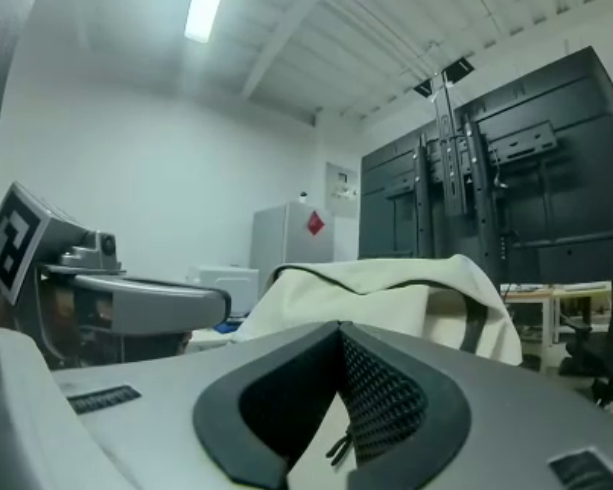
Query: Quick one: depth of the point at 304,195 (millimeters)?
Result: Looks like 2004 mm.
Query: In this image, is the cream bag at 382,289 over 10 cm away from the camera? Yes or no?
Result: Yes
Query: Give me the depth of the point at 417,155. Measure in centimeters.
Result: The point at 417,155 sits about 72.7 cm away.
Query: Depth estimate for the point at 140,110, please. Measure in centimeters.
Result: It's about 173.1 cm away.
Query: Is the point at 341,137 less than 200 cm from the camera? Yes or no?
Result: No
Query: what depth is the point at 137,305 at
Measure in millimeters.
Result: Maybe 130 mm.
